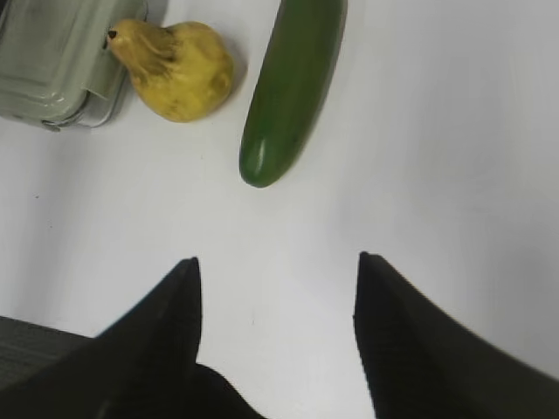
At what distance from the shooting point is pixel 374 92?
1.032ft

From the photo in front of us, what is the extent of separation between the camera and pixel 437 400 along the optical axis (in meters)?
0.065

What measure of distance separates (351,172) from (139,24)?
0.565 ft

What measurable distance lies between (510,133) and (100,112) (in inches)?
11.84

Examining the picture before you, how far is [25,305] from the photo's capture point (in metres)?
0.354

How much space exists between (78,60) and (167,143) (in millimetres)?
86

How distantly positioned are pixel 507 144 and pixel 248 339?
220 millimetres

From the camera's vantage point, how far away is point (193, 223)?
0.331 meters

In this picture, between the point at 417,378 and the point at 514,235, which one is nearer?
the point at 417,378

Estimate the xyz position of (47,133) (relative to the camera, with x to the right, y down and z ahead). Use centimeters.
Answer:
(-20.6, -5.3, 38.0)

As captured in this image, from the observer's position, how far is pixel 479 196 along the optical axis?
283 mm

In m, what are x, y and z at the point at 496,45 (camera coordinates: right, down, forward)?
(0.148, -0.102, 0.298)

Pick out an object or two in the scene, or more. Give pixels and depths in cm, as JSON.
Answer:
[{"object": "cucumber", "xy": [293, 87], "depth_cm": 29.2}, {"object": "pear", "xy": [179, 73], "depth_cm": 29.0}]

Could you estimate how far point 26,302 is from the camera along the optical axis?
1.163 feet

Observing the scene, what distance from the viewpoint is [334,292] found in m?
0.295

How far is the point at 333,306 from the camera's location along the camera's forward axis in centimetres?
29.4

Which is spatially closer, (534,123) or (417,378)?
(417,378)
